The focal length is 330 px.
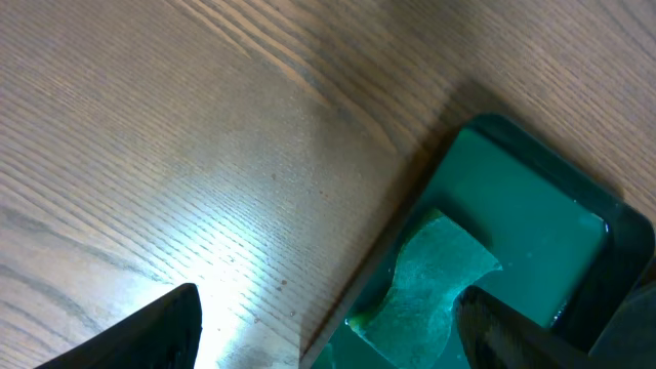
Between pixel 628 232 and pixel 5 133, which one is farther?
pixel 628 232

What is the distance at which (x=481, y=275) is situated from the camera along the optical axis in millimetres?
262

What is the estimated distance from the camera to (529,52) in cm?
27.7

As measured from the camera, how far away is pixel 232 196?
10.33 inches

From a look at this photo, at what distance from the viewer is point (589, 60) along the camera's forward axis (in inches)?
11.11

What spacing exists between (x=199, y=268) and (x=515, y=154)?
0.901 ft

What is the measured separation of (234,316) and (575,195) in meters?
0.305

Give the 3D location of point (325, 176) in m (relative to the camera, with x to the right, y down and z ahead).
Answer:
(-0.004, -0.007, 0.268)

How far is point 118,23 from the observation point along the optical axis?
0.245 metres

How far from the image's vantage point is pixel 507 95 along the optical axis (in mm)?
278

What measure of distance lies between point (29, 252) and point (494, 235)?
37.1 centimetres

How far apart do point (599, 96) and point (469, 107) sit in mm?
118

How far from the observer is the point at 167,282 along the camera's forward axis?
0.263 metres

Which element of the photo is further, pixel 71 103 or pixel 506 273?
pixel 506 273

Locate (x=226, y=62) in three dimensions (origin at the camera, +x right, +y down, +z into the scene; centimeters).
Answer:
(-8.0, -9.4, 25.4)

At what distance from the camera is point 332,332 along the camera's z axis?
10.76 inches

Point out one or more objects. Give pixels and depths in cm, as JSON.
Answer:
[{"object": "sponge", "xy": [431, 277], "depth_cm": 25.4}]
